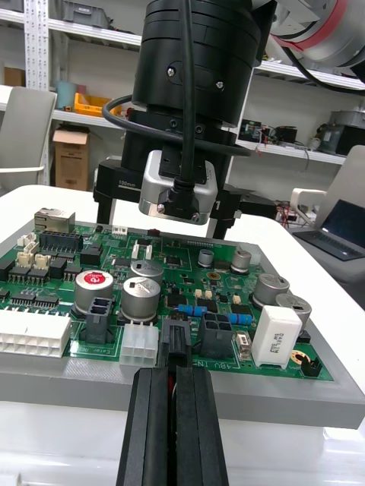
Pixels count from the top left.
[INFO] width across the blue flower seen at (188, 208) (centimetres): not in view
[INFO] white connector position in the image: (138, 347)
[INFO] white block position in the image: (277, 334)
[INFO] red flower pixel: not in frame
